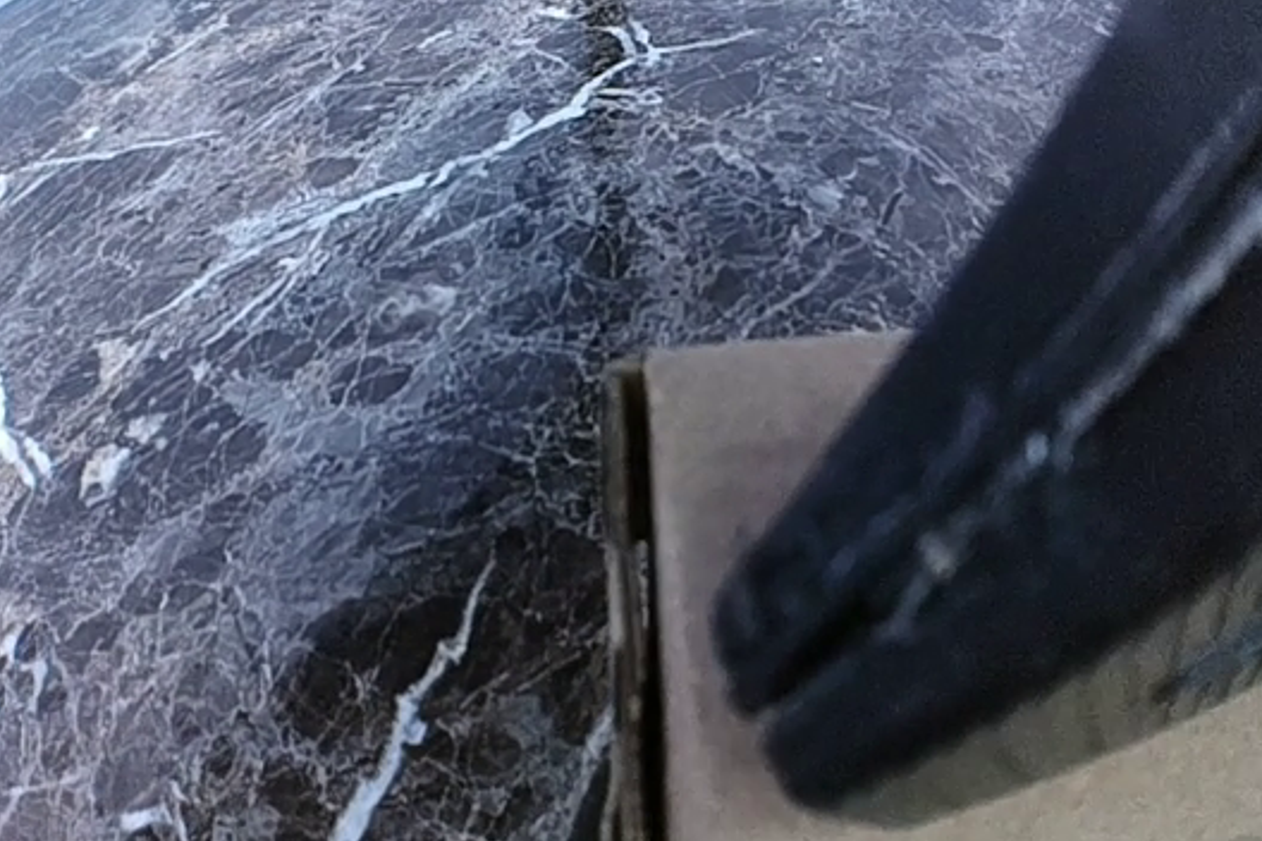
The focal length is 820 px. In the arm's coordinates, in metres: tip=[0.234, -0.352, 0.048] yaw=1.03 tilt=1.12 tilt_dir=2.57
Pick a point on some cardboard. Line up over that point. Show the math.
Cardboard: pixel (713, 428)
Spot straight below the gripper: (669, 797)
Gap right in the picture ≈ 0.001 m
Gap up in the picture ≈ 0.018 m
Picture right, in the arm's axes = (cos(yaw), sin(yaw)) = (cos(1.03), sin(1.03)) = (0.515, 0.857)
Picture up, in the arm's axes = (-sin(yaw), cos(yaw)) = (-0.857, 0.515)
Move = gap right · picture right + gap up · picture up = 0.001 · (0.515, 0.857) + 0.018 · (-0.857, 0.515) = (-0.015, 0.010) m
New position = tip + move = (0.234, -0.352) + (-0.015, 0.010) = (0.219, -0.342) m
Length of the move = √((-0.015)² + 0.010²) = 0.018 m
Lined up before moving (within 0.02 m)? 0.018 < 0.02, so yes
